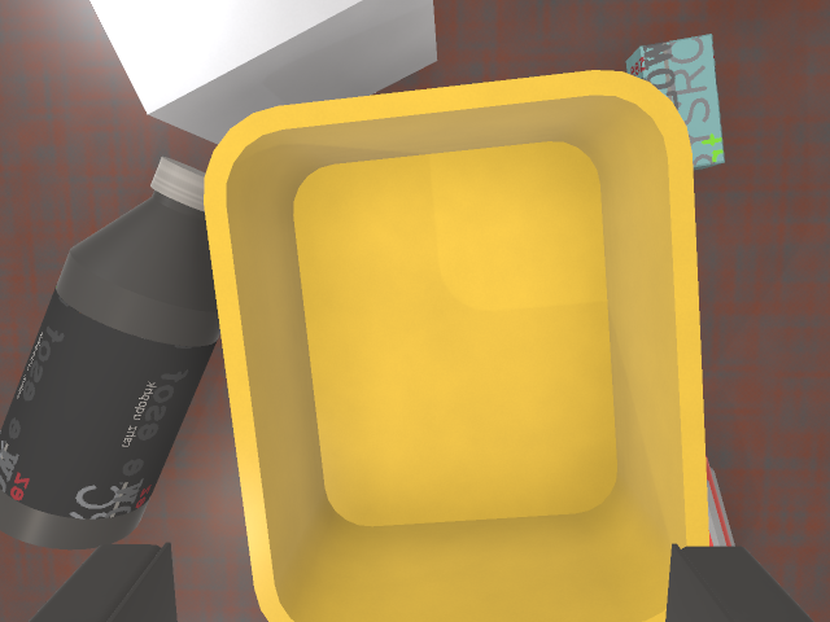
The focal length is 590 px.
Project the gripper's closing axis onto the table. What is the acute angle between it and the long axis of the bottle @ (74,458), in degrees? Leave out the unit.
65
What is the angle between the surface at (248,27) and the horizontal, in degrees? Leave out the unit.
0
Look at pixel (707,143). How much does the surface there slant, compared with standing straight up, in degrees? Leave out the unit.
90
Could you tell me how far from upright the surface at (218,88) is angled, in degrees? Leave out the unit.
0
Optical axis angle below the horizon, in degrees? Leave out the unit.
83
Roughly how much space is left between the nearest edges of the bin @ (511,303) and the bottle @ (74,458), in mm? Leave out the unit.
13
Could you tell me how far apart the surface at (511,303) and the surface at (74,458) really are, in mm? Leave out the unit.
193
